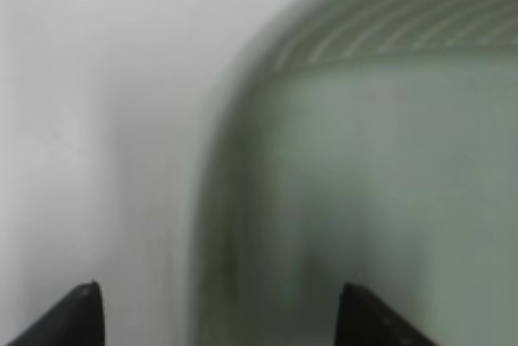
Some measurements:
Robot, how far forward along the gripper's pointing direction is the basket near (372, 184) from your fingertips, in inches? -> Estimated 1.6in.
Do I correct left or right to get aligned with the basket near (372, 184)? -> Right, I think.
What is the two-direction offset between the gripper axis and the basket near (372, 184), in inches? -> Move the gripper 1.8in to the right and 0.8in up.
